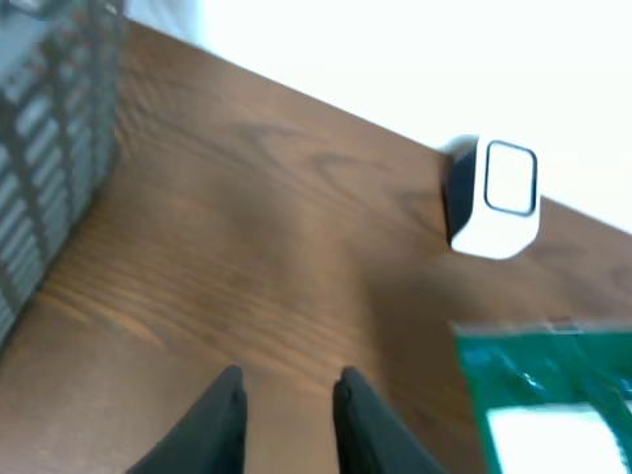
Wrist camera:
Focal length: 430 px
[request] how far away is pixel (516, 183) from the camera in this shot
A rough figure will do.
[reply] 500 millimetres
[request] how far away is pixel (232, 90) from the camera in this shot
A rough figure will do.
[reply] 512 millimetres
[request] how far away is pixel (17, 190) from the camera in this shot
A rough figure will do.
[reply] 198 millimetres
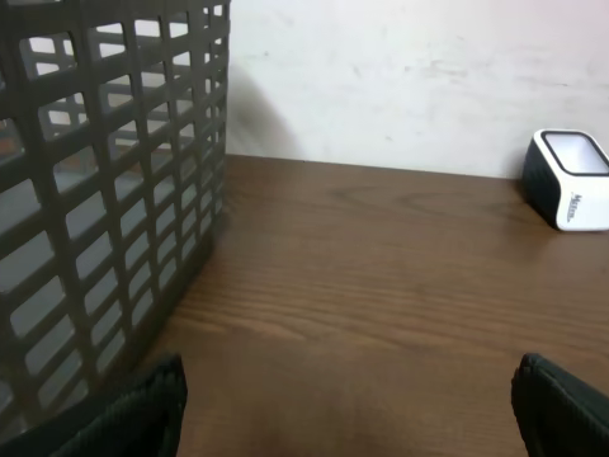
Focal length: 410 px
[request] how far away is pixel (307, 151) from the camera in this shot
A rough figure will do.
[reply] 625 millimetres
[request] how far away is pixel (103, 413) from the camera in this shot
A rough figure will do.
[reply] 72 millimetres
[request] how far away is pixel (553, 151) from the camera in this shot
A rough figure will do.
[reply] 475 millimetres
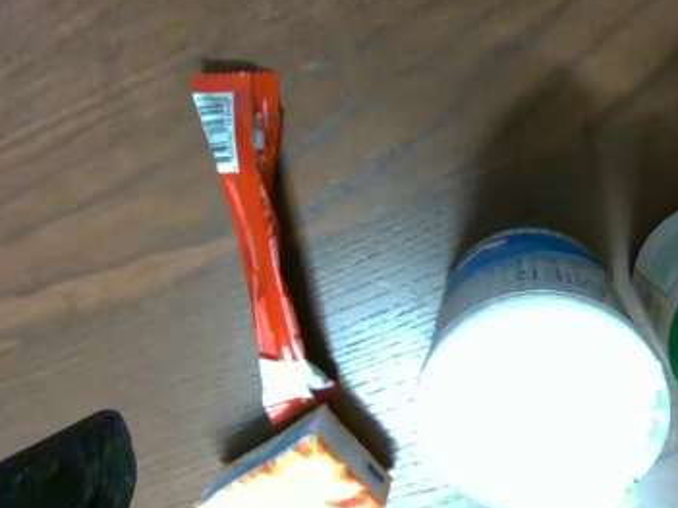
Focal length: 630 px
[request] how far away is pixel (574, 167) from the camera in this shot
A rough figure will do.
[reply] 242 millimetres
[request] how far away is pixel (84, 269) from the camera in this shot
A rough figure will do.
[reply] 311 millimetres
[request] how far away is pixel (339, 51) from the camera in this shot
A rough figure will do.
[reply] 251 millimetres
